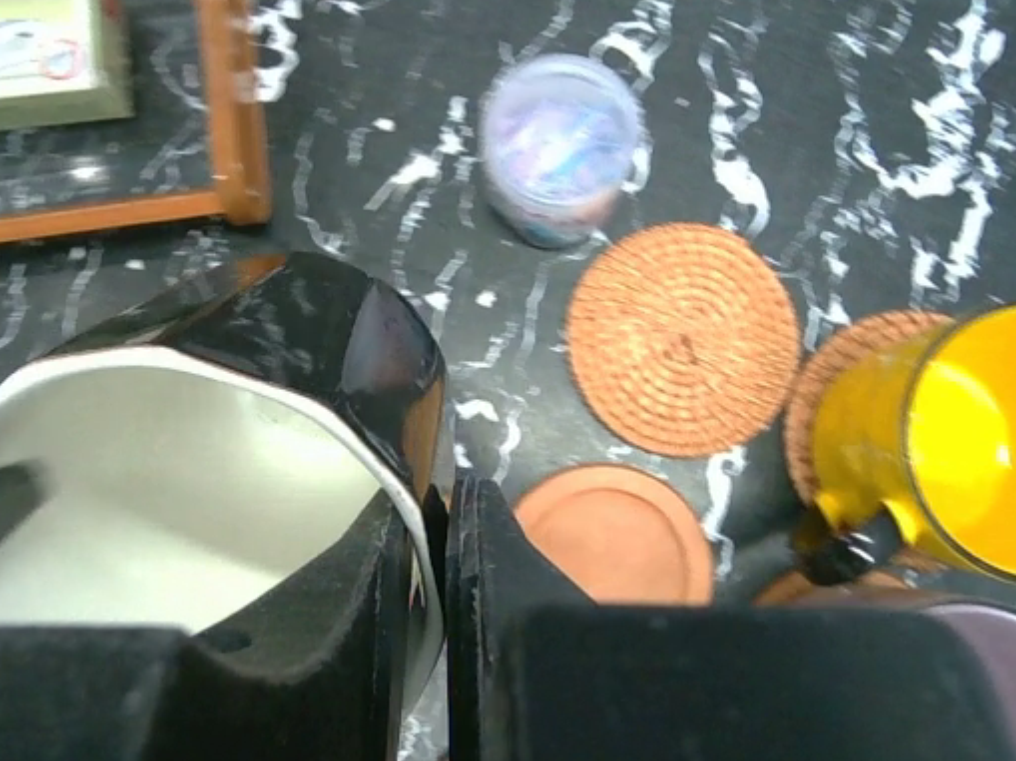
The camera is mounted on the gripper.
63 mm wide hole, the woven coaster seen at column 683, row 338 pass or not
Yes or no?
No
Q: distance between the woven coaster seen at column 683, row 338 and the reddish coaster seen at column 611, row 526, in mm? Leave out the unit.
84
